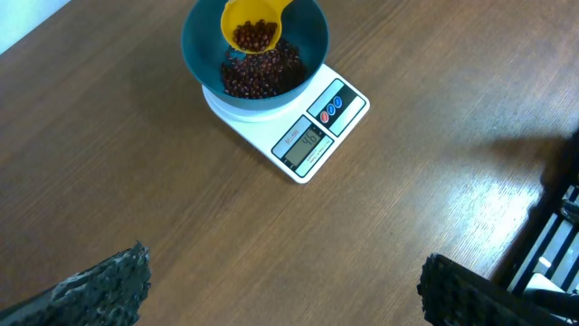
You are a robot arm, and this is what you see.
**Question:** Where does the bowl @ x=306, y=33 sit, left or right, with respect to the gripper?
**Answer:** right

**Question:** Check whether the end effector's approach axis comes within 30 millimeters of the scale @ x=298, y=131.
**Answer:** no

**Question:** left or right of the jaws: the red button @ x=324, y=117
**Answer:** right

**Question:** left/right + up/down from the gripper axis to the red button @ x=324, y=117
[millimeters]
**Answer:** right: 46 millimeters, down: 46 millimeters

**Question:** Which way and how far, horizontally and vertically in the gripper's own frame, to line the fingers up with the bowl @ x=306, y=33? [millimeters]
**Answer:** right: 21 millimeters, up: 57 millimeters

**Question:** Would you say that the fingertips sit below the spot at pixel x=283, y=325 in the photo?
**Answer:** no

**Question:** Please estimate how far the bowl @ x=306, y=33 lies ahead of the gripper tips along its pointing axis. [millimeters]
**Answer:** 348 millimeters

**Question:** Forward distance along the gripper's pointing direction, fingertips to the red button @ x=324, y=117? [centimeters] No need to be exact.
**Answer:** 31 centimeters

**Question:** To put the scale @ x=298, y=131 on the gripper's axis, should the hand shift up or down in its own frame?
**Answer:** down

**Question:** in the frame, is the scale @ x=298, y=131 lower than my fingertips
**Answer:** no

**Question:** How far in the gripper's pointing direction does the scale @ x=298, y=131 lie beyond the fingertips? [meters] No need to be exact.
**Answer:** 0.30 meters

